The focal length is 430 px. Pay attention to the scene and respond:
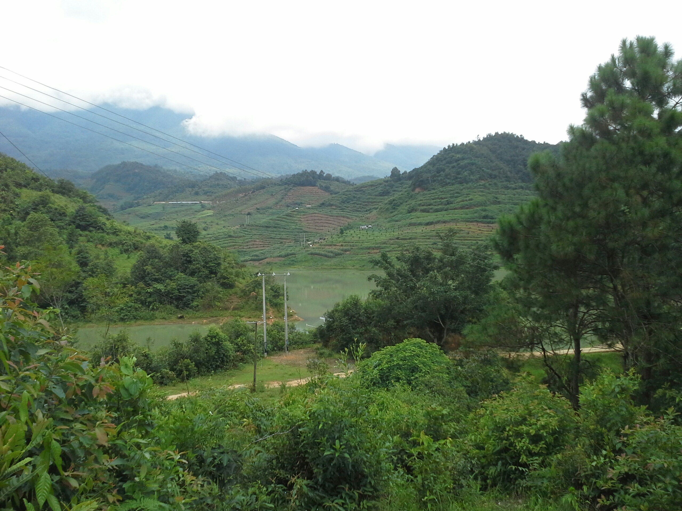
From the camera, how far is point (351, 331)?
55.4ft

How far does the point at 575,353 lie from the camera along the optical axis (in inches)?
269

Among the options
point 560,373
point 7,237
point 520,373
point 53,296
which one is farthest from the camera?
point 7,237

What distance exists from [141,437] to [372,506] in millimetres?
1454

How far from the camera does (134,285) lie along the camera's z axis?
23.5 meters

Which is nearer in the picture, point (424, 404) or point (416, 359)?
point (424, 404)

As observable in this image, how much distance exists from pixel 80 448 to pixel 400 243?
33.0 m

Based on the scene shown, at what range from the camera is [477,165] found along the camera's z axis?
4934 cm

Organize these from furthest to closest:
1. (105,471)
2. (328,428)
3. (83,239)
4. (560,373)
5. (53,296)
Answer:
(83,239)
(53,296)
(560,373)
(328,428)
(105,471)

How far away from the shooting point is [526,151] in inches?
1999

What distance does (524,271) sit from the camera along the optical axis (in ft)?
22.0

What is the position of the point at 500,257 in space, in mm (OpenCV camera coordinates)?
(2715, 29, 7273)

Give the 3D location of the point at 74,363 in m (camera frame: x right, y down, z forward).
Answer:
(-0.86, 0.35, 1.37)

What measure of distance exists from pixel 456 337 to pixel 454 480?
12201mm

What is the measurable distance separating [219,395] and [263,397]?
6129mm

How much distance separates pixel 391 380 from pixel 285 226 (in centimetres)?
4271

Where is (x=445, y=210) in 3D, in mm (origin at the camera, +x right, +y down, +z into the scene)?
(10048, -4336, 41250)

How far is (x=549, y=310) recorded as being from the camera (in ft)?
21.2

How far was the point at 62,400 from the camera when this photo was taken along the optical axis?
53.3 inches

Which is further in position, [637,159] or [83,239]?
[83,239]

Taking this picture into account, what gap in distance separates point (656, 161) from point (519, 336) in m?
3.34

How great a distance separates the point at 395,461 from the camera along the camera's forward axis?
3.55m
